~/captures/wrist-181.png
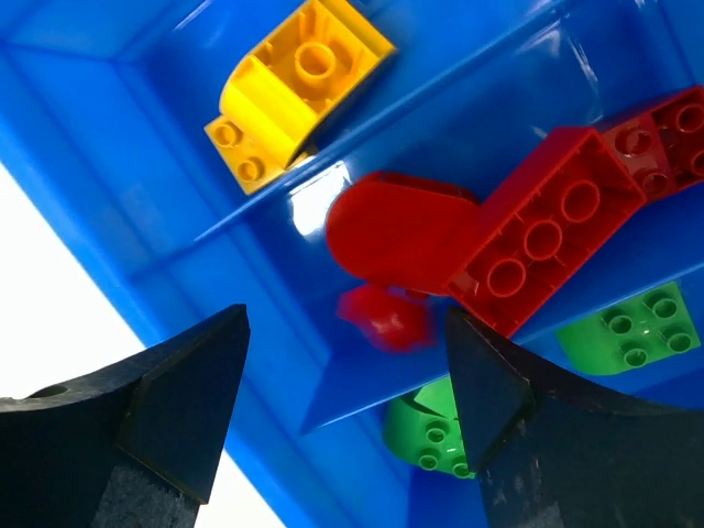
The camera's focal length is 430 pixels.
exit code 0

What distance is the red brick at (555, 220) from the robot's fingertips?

I'd put it at 7.5 centimetres.

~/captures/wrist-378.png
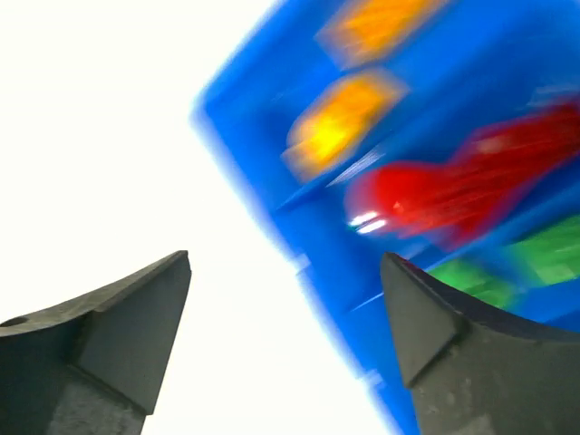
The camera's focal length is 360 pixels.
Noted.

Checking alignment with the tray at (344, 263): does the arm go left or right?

Right, no doubt.

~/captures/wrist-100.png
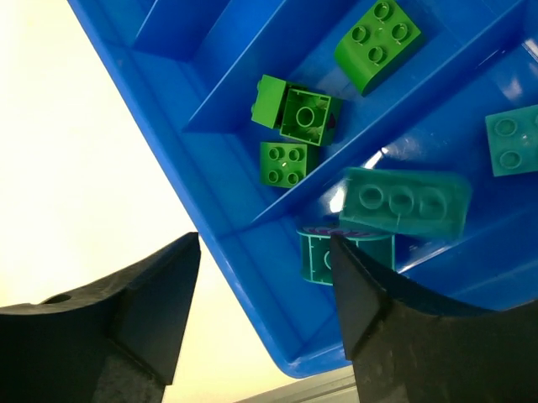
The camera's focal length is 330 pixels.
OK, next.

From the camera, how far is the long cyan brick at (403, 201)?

Roughly 17.7 centimetres from the viewpoint.

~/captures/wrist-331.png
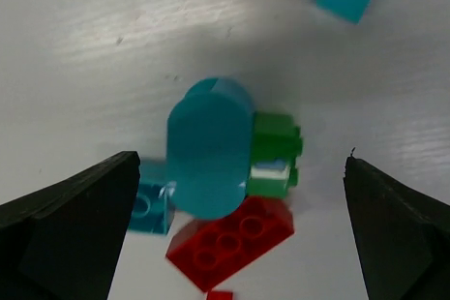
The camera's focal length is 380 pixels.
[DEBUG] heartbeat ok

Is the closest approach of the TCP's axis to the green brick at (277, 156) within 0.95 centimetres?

no

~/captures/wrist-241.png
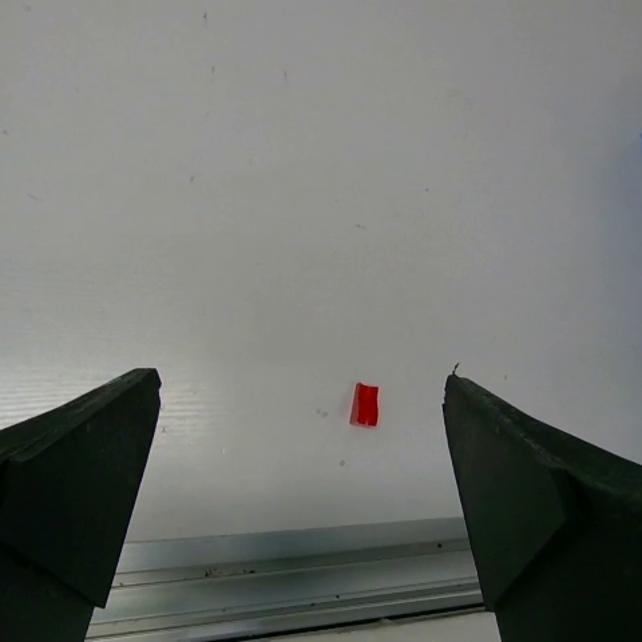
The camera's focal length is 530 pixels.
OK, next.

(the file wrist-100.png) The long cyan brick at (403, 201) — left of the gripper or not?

no

